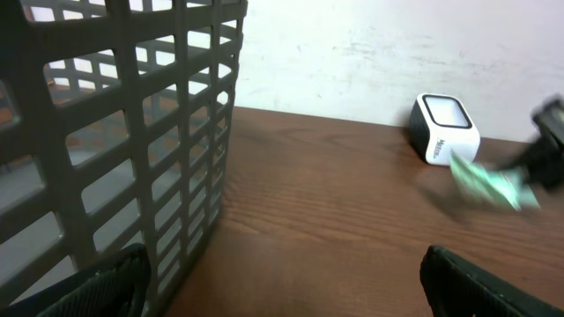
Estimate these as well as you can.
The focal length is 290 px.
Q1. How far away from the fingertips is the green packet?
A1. About 311 millimeters

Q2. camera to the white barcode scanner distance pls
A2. About 455 millimeters

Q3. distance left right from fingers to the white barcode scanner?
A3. Right 257 millimeters

